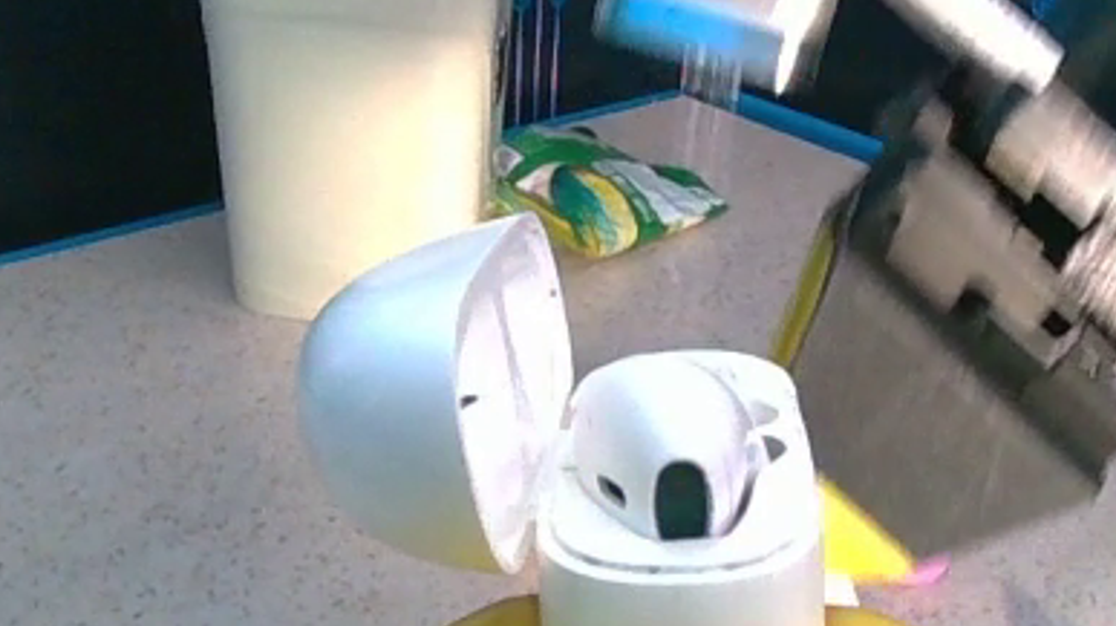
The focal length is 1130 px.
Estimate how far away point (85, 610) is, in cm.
36.4
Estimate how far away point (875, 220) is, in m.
0.182
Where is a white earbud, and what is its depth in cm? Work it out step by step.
Pixel: (664, 439)
Opposite edges: (572, 448), (765, 448)
Size in pixels = 765 - 572 = 193 px
Physical size ≈ 1.5 cm
Distance = focal length * physical size / size in pixels = 1130 * 1.5 / 193 = 8.8 cm
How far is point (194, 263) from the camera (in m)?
0.584
